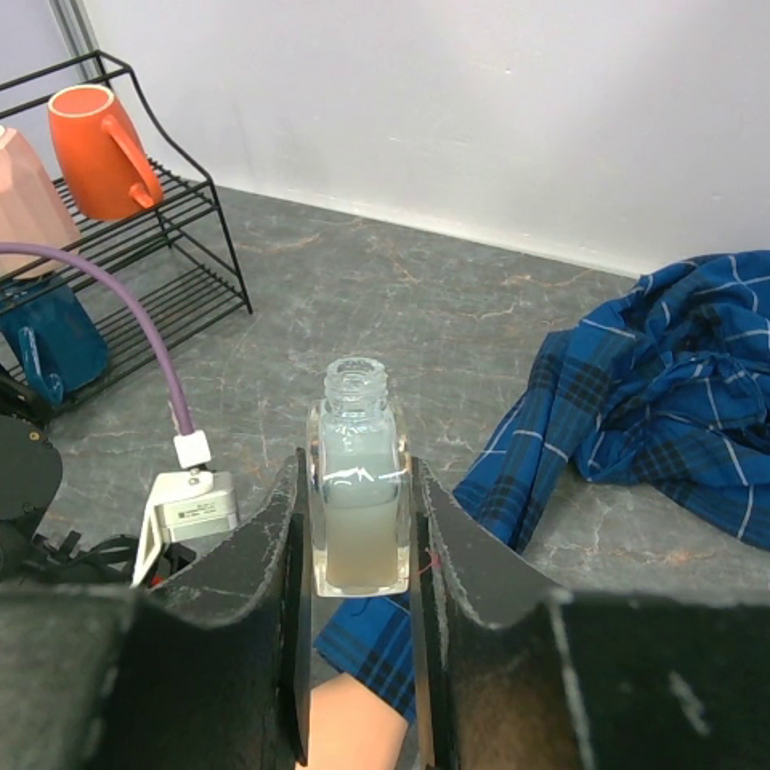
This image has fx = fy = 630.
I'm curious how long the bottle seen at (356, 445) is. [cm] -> 5.5 cm
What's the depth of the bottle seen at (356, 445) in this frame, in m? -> 0.132 m
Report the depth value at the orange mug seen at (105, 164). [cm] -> 57.4 cm
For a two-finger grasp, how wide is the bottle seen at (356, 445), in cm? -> 2.1 cm
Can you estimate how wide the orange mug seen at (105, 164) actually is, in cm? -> 7.7 cm
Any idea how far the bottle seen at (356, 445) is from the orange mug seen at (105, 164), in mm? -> 550 mm
